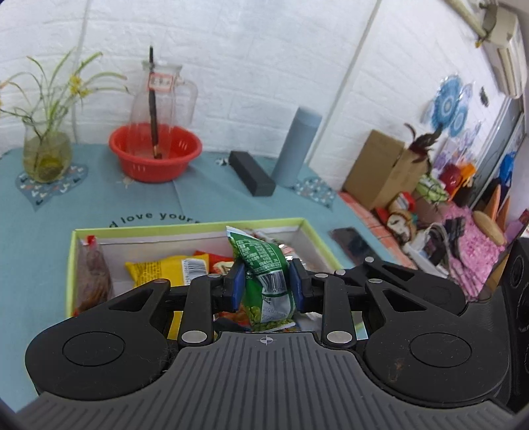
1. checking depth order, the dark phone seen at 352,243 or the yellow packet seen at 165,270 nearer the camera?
The yellow packet.
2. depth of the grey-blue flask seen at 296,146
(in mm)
Approx. 529 mm.
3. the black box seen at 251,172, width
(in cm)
Approx. 5.5 cm.
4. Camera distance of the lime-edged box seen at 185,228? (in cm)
Approx. 24.5 cm.
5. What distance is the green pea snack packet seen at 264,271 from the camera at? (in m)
Approx. 0.131 m.
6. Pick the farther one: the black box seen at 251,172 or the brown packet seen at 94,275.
The black box.
